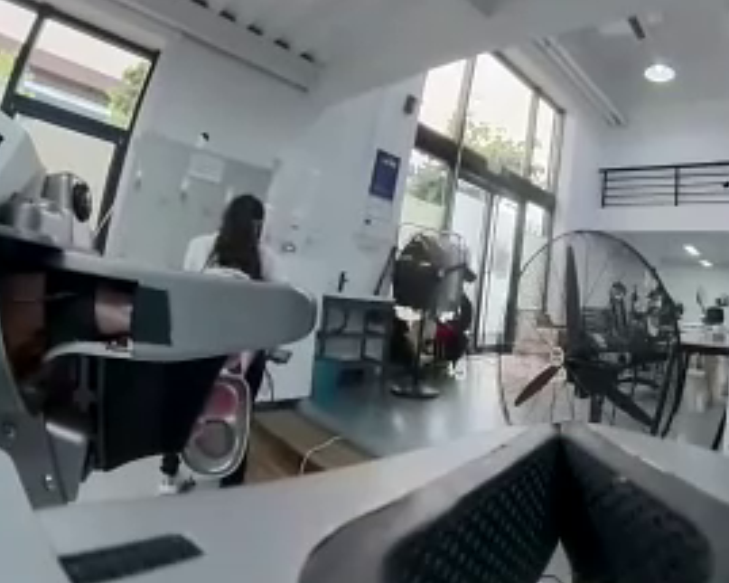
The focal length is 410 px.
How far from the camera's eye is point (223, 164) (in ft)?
9.56

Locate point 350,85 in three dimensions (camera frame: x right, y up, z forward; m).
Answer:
(-0.199, 1.571, 3.111)

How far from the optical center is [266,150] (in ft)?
10.73

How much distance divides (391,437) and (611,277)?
205.0 cm

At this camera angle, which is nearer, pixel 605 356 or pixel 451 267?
pixel 605 356

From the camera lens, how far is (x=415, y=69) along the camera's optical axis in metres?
2.55

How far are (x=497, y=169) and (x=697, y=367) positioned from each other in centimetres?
352.0

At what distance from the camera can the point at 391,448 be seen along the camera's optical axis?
2.58 metres

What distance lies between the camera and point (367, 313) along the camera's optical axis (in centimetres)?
393.8

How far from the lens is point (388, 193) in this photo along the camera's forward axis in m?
4.12

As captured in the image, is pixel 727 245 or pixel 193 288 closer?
pixel 193 288

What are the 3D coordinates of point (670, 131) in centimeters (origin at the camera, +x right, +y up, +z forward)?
(458.8, 250.4, 477.8)

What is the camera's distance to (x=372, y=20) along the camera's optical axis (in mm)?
2542

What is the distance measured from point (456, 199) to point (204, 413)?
4943 millimetres

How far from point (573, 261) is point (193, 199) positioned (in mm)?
2468

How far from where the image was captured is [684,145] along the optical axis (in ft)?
15.18

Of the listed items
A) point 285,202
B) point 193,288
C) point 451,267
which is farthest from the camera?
point 451,267

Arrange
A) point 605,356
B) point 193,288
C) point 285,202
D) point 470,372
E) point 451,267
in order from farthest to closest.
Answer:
point 470,372, point 451,267, point 285,202, point 605,356, point 193,288

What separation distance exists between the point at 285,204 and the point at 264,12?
4.620ft

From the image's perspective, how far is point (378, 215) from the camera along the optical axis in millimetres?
4064

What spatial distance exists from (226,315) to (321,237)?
3.41 meters

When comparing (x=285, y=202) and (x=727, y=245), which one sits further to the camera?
(x=727, y=245)

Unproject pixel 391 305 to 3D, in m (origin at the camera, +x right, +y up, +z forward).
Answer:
(0.247, -0.129, 4.025)
